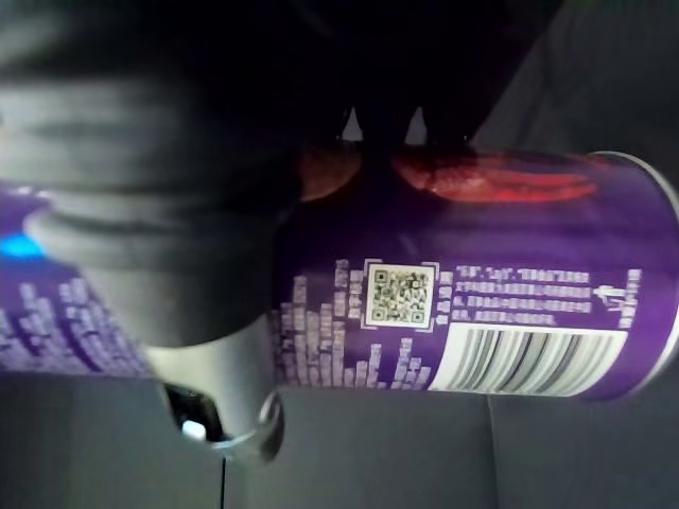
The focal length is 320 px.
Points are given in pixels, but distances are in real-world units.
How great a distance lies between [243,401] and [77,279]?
45 millimetres

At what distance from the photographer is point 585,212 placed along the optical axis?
74 mm

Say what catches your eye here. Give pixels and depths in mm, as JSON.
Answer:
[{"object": "purple chips can", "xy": [477, 309], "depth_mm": 73}]

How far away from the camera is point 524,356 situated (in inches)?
3.04

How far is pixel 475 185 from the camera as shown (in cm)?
7.7

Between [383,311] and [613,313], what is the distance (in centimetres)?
5.2

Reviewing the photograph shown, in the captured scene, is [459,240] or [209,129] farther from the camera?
[459,240]

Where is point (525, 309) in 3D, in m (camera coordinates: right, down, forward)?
(0.044, 0.010, 0.073)

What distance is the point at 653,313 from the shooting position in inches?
2.83

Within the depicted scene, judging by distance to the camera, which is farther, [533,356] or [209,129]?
[533,356]

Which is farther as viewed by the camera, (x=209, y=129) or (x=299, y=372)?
(x=299, y=372)

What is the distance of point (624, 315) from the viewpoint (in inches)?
2.84

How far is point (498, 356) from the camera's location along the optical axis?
3.05 inches

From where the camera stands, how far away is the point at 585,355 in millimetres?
76

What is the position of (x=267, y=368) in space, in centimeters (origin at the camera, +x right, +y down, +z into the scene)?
(-1.4, 2.3, 7.1)

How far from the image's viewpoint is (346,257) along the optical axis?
0.072 m

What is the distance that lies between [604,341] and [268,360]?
3.05 inches

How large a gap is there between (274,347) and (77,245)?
4.4 cm
